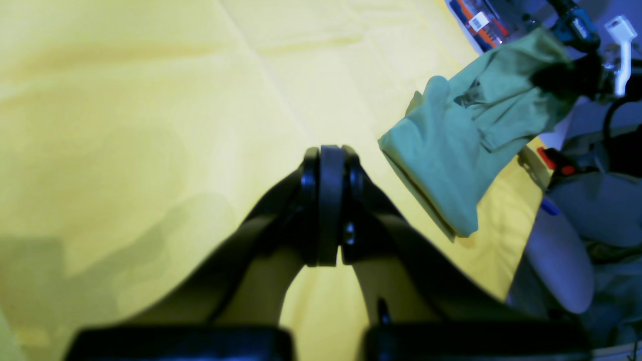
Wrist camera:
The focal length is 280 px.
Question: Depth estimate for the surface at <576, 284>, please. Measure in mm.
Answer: It's 1158 millimeters away.

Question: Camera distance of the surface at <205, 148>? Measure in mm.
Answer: About 213 millimeters.

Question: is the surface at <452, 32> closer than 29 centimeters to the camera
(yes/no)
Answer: no

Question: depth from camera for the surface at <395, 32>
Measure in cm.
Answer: Roughly 47.8 centimeters from the viewpoint.

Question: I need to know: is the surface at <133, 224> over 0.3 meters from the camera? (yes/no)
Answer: no

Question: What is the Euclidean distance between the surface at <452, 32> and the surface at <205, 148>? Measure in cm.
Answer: Looks like 66.2 centimeters.

